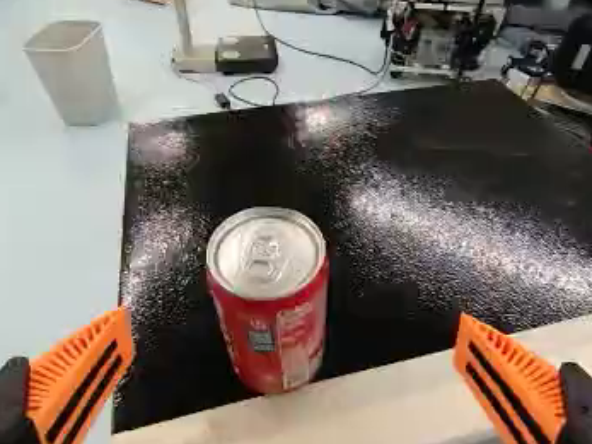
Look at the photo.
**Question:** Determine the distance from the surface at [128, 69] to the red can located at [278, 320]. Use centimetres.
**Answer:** Approximately 263 cm

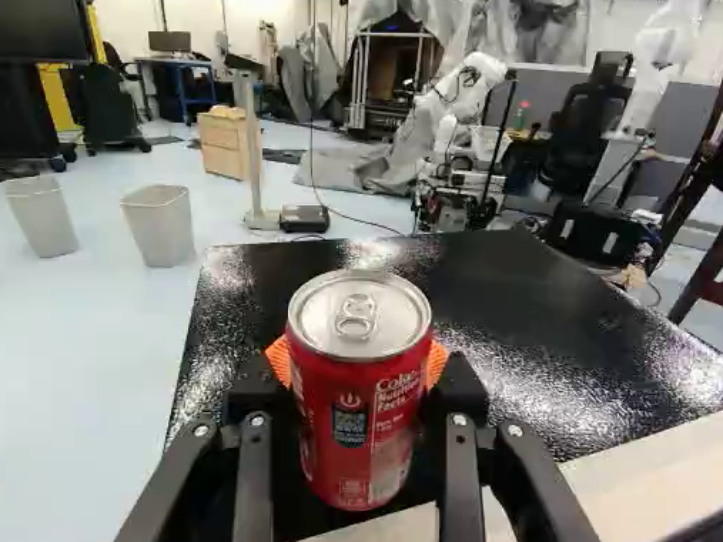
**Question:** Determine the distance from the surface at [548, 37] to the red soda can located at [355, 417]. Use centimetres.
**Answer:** Approximately 448 cm

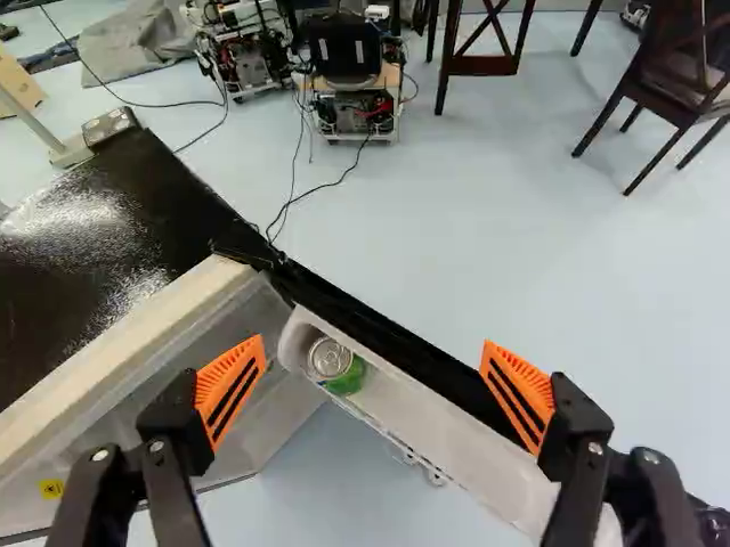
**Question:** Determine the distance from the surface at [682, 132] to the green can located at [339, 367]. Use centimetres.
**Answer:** Approximately 173 cm

